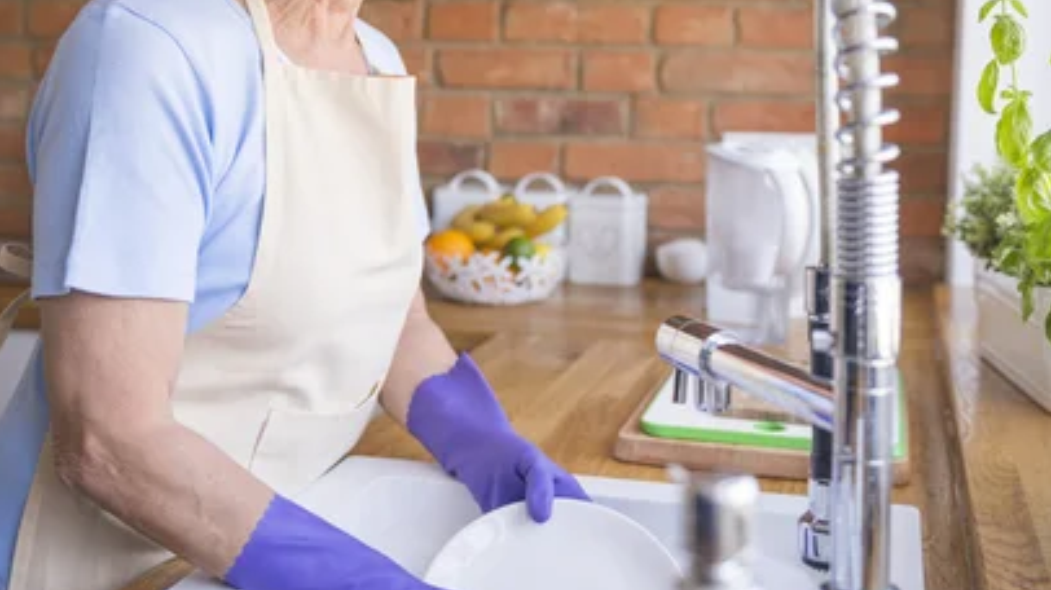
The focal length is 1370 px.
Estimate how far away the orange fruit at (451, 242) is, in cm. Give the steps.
Opposite edges: (426, 243), (475, 245)
Actual size ≈ 7.7 cm
Apparent size = √((475 − 426)² + (245 − 243)²) = 49 px
Depth = focal length × actual size ÷ apparent size = 1370 × 7.7 ÷ 49 = 215.3 cm
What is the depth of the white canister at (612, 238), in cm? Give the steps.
Opposite edges: (606, 176), (606, 286)
Actual size ≈ 18.7 cm
Apparent size = 286 − 176 = 110 px
Depth = focal length × actual size ÷ apparent size = 1370 × 18.7 ÷ 110 = 232.9 cm
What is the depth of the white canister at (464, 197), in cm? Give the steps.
Opposite edges: (432, 229), (505, 187)
Actual size ≈ 14.6 cm
Apparent size = √((505 − 432)² + (229 − 187)²) = 84 px
Depth = focal length × actual size ÷ apparent size = 1370 × 14.6 ÷ 84 = 238.1 cm
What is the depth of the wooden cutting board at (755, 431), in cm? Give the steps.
Opposite edges: (619, 429), (909, 444)
Actual size ≈ 26.6 cm
Apparent size = √((909 − 619)² + (444 − 429)²) = 290 px
Depth = focal length × actual size ÷ apparent size = 1370 × 26.6 ÷ 290 = 125.7 cm
